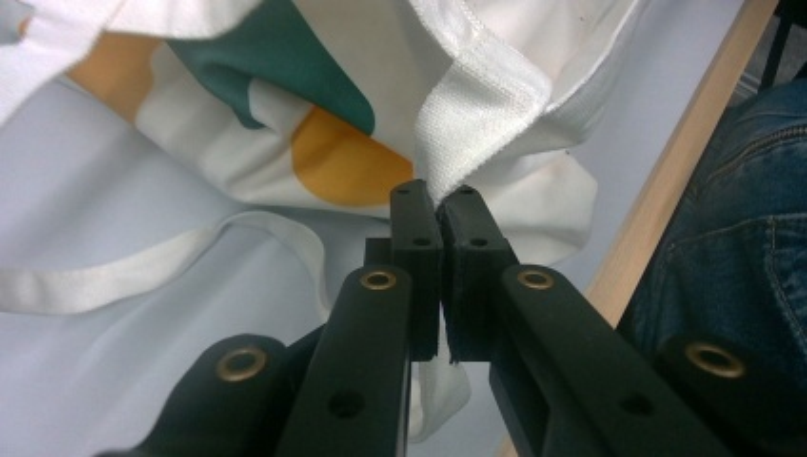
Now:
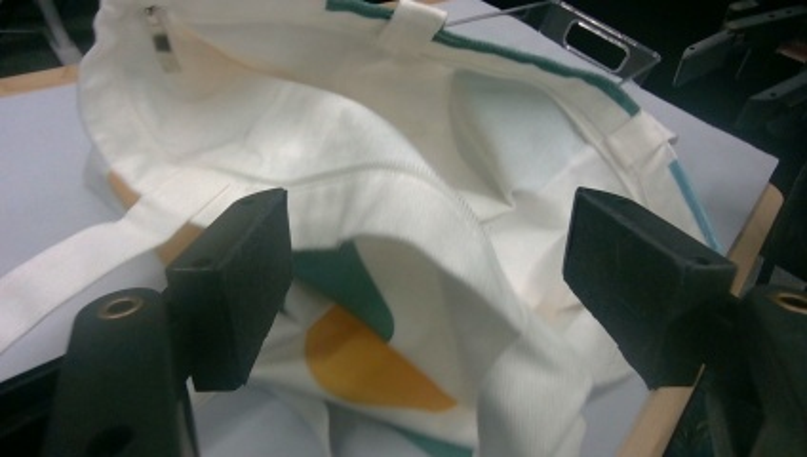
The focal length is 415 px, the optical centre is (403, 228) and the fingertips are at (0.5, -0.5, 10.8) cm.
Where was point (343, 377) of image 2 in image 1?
[338, 184]
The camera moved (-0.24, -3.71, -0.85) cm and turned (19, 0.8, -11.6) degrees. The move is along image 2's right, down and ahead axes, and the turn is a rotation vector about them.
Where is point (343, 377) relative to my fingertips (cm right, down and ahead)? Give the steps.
In image 1: (338, 184)
Lens distortion: small
With the camera's turn undone = (338, 184) rotated by (-19, -0.8, 11.6) degrees = (327, 309)
Shift in y = 309 - 377 = -68 px
Pixels from centre = 309 - 228 = 81 px
Depth = (focal length * move down - pixels from centre * move ahead) / shift = (415 * (-3.71) - 81 * (-0.85)) / (-68) = (-1539.65 - (-68.85)) / (-68) = -1470.8 / (-68) = 21.6 cm
Right of the camera = (x - centre x) * depth / focal length = (343 - 403) * 21.6 / 415 = -3.1 cm
Down from the camera = (y - centre y) * depth / focal length = (377 - 228) * 21.6 / 415 = 7.8 cm
From the fingertips = (right, down, depth) - fingertips = (-3.1, 7.8, 21.6) - (0.5, -0.5, 10.8) = (-3.6, 8.3, 10.8) cm
Between the fingers? no
